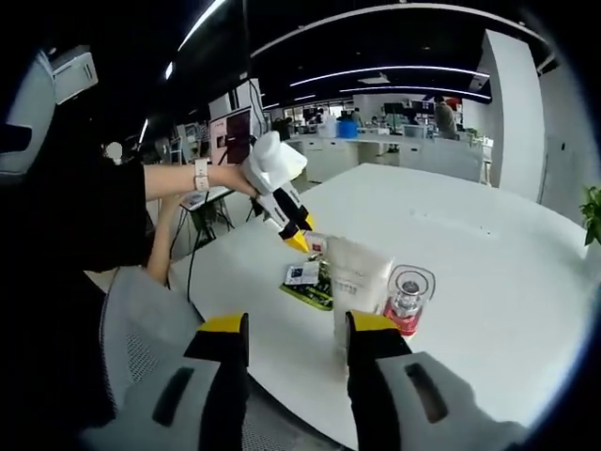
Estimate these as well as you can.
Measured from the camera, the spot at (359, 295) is 15.9 cm away.
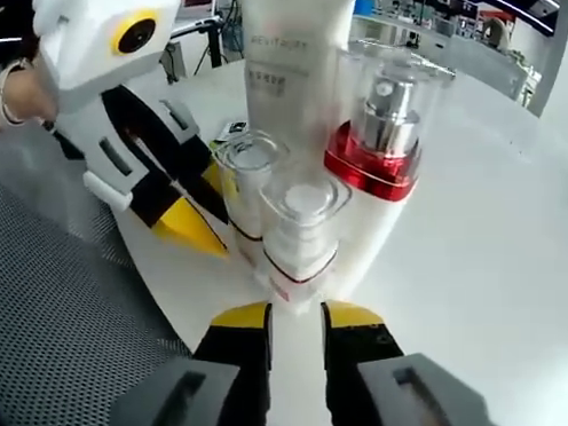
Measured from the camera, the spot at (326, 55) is 7.2 cm away.
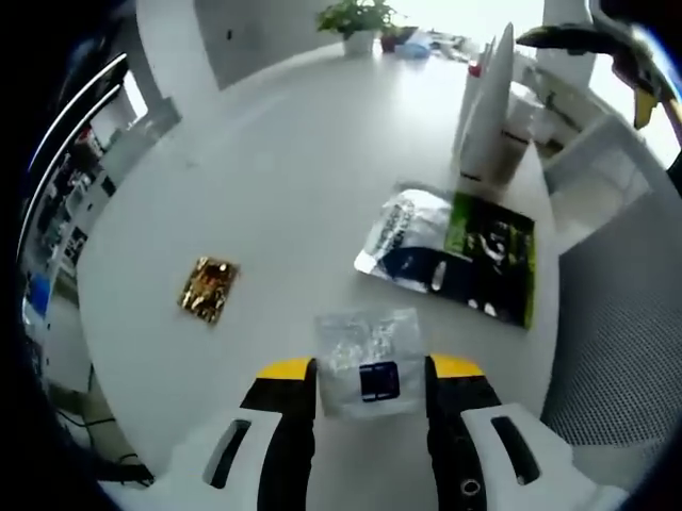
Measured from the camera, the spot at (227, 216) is 22.8 cm away.
